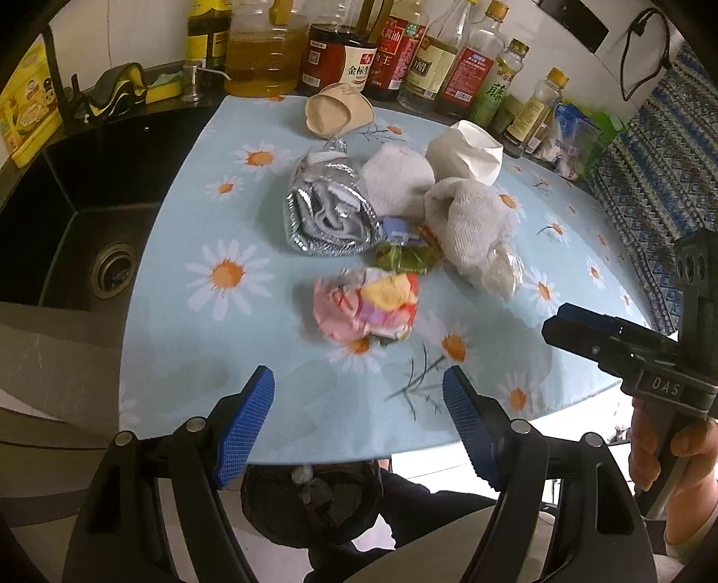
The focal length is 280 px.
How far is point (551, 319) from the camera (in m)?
0.143
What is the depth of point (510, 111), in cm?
36.8
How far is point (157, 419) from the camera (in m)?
0.125
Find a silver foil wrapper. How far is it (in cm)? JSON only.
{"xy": [330, 219], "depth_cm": 17.2}
